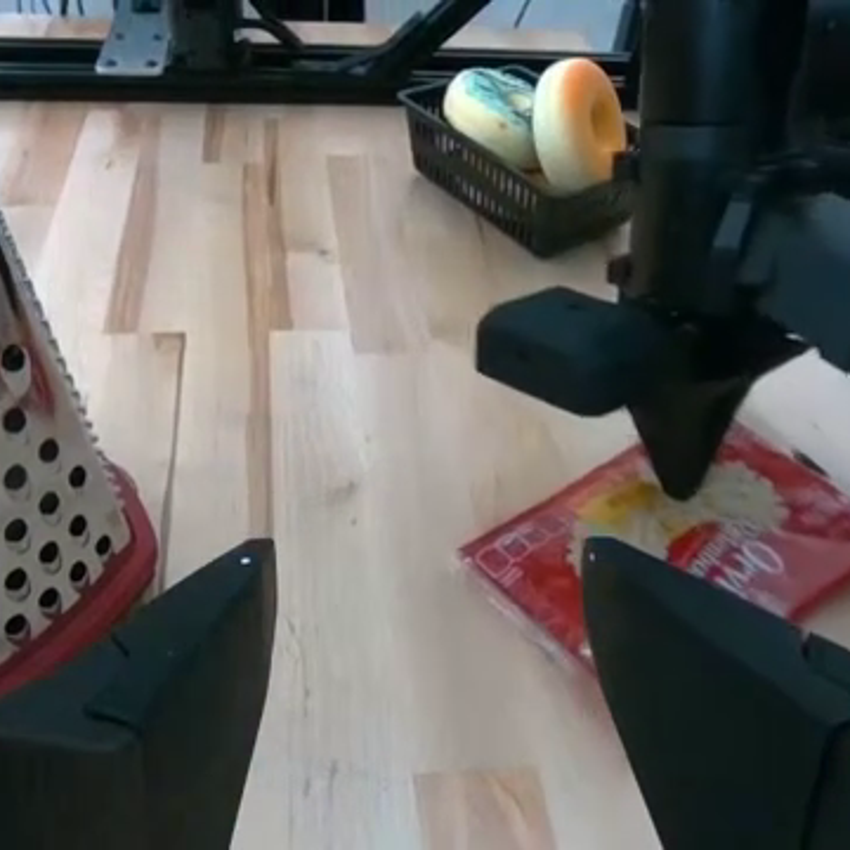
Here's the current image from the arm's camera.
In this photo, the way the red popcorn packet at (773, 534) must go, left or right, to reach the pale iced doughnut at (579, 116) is left.
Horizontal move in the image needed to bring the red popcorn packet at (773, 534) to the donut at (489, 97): left.
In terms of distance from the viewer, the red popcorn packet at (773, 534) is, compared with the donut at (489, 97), closer.
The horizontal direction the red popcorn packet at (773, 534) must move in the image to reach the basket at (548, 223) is left.
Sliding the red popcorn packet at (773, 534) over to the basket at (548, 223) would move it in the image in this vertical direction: up.
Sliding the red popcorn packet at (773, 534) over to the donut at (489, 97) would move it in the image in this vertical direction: up.
